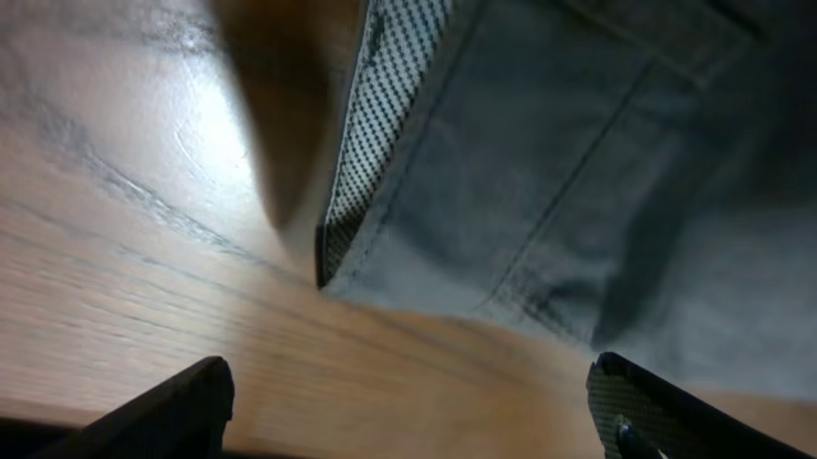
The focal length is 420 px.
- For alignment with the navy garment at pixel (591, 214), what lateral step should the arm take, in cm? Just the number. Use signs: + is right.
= +4.5
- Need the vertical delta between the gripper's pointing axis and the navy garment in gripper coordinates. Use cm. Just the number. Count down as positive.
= -3.1
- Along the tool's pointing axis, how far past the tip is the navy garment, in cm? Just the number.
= 2.2
